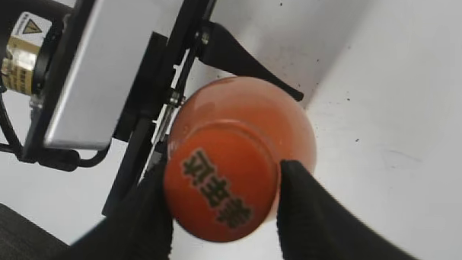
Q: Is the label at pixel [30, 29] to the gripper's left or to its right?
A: left
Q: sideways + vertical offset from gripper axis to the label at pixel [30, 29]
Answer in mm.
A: It's 94 mm to the left and 35 mm up in the gripper's frame.
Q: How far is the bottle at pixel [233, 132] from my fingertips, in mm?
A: I'd put it at 33 mm.
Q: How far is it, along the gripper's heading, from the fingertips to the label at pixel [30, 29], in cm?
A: That'd be 8.9 cm.
